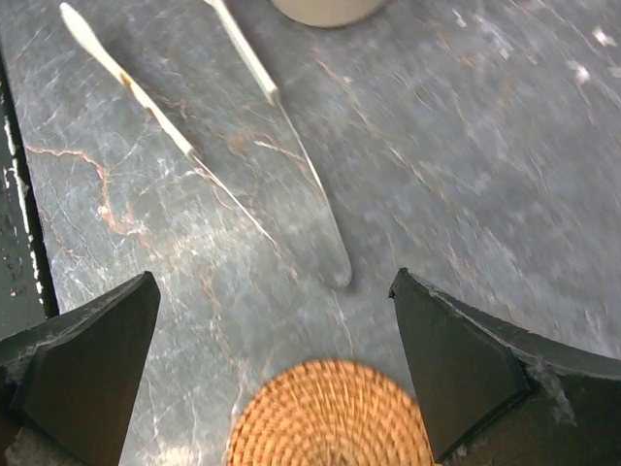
Input: Quick one: depth of the woven coaster @ (330, 413) (centimetres)? Answer in JSON.
Output: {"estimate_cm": 21.5}
Input: What's the depth to pixel (437, 307) (centimetres)? Answer in JSON.
Output: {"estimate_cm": 11.3}
Input: Which is nearest the camera out of pixel (247, 116) and pixel (214, 442)? Answer in JSON.
Output: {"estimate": "pixel (214, 442)"}
